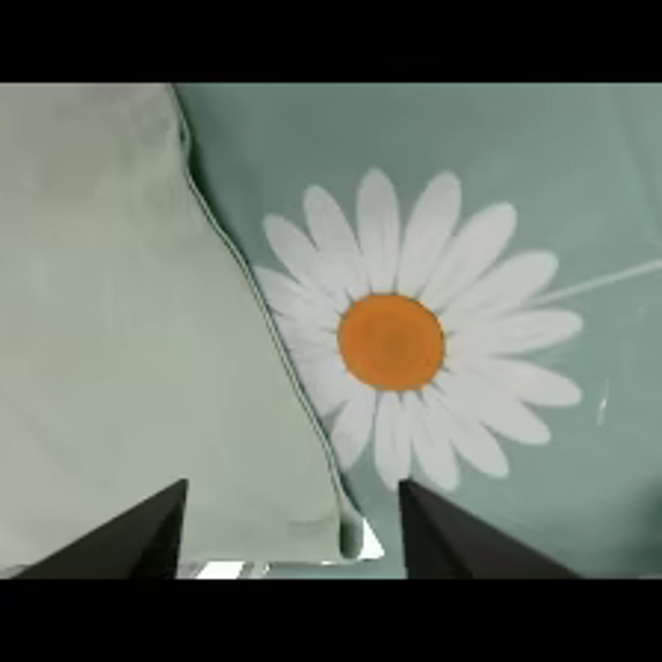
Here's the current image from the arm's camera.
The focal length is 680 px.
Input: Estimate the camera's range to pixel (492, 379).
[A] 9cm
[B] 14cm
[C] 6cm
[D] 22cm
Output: [D] 22cm
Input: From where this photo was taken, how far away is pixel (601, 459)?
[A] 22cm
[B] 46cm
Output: [A] 22cm
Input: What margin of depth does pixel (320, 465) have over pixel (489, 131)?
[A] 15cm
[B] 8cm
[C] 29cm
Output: [B] 8cm
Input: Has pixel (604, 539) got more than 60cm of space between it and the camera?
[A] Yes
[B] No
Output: [B] No
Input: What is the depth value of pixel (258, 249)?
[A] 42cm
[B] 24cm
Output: [B] 24cm
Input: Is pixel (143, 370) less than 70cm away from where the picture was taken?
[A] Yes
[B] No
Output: [A] Yes
